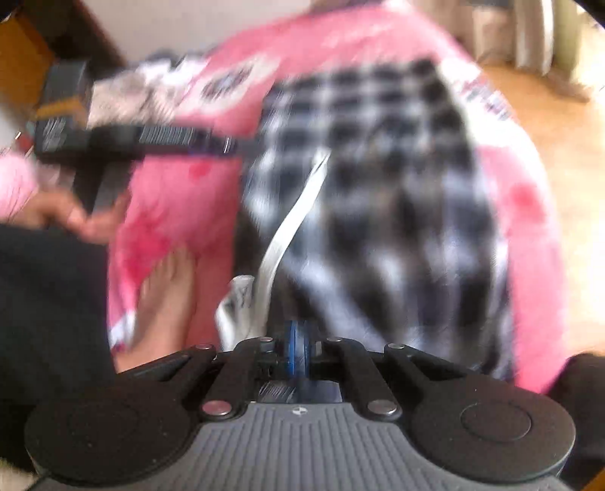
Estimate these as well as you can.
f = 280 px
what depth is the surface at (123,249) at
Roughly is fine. 38 cm
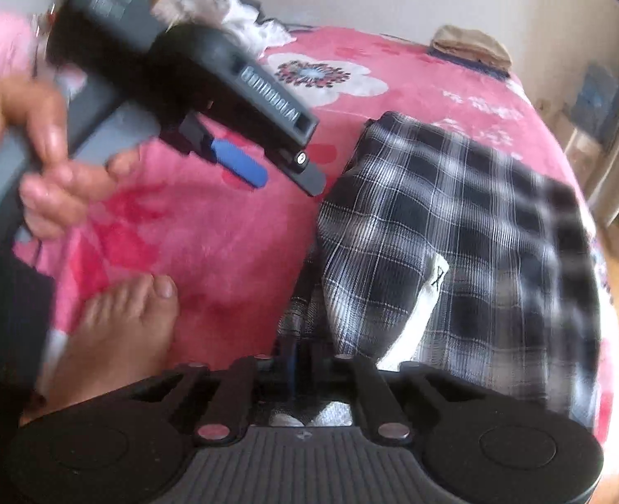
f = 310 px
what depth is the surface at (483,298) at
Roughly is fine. 19 cm
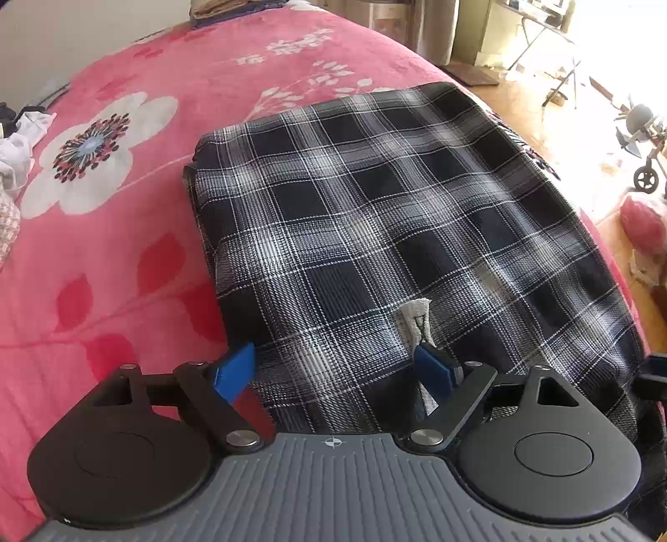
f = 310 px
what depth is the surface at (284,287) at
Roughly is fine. 16 cm
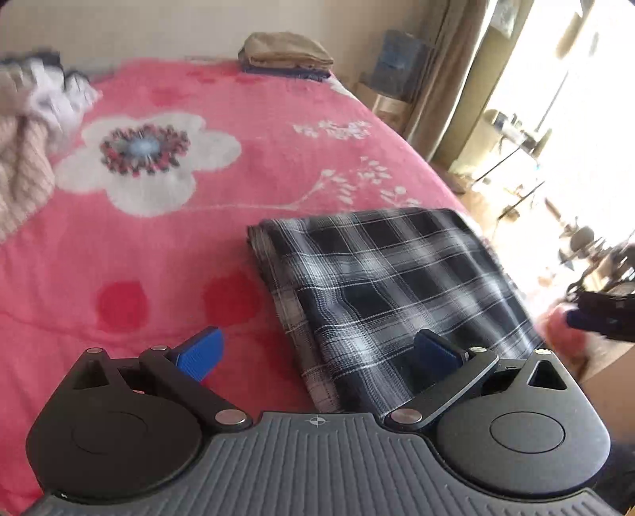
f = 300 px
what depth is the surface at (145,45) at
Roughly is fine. 107 cm
